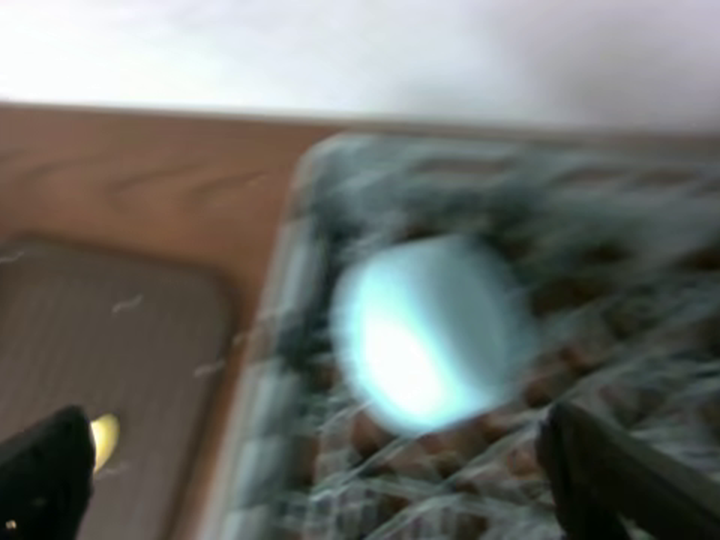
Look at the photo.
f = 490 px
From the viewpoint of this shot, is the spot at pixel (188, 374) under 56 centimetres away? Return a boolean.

true

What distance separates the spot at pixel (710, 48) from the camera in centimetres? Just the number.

33.3

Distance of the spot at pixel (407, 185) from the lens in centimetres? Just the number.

35.9

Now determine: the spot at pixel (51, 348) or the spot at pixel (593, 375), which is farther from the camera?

spot at pixel (51, 348)

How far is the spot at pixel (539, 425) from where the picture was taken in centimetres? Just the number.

33.3

